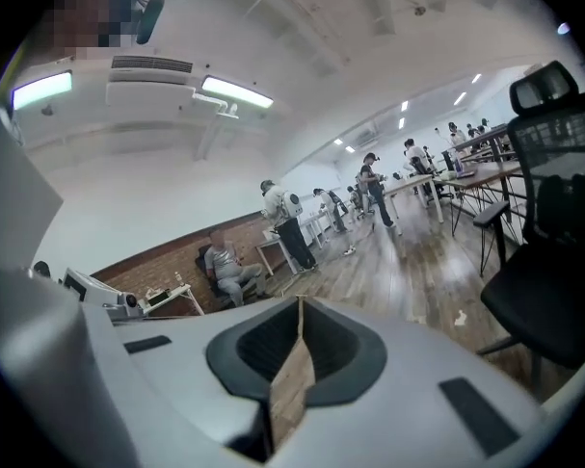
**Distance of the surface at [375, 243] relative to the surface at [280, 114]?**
3.39 metres.

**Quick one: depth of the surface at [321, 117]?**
2.47 metres.

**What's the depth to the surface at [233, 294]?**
1.66 metres.

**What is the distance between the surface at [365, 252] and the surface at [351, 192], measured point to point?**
3.03 metres.

